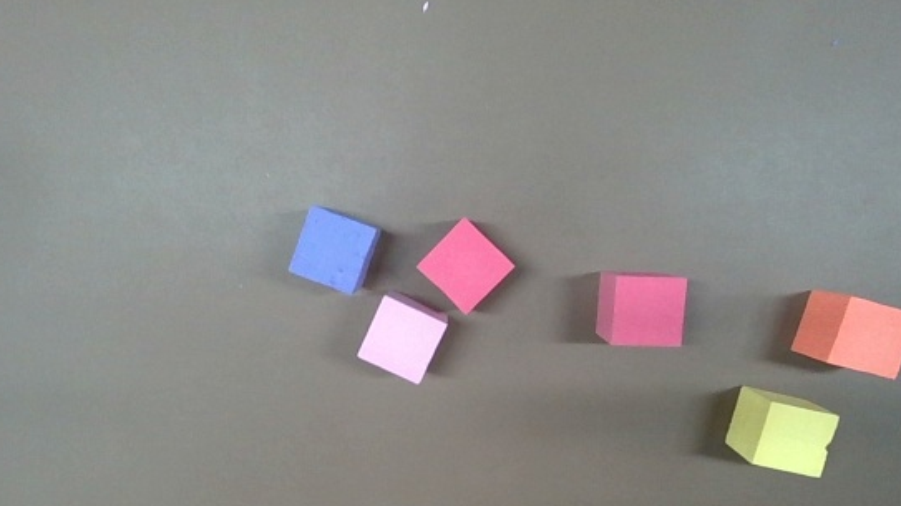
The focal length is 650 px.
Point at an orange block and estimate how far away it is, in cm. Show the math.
Location: (853, 332)
Opposite edges: (847, 366), (865, 299)
Apparent size = √((865 - 847)² + (366 - 299)²) = 69 px
True size ≈ 5.9 cm
Distance from the camera = focal length · true size / apparent size = 650 · 5.9 / 69 = 55.6 cm
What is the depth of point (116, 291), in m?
0.63
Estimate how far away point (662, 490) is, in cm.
63.5
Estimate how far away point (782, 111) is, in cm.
57.4
